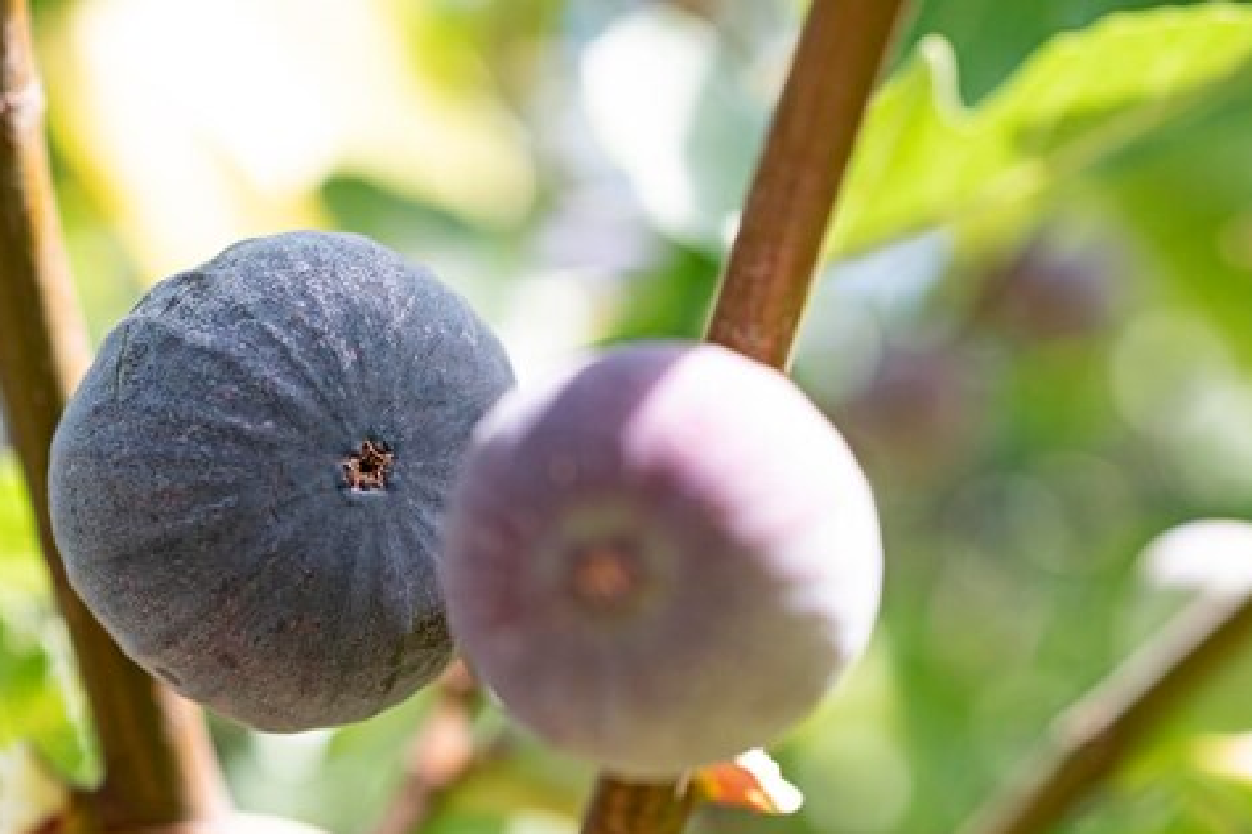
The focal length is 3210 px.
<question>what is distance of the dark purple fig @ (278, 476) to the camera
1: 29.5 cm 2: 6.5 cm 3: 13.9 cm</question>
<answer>1</answer>
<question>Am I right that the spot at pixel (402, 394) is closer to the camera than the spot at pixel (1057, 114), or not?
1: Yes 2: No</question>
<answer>1</answer>
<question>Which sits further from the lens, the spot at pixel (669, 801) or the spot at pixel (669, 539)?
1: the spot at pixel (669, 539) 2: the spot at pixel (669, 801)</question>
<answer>2</answer>
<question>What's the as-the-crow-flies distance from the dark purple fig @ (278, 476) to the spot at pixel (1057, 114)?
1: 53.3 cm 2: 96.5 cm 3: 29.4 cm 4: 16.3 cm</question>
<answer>4</answer>
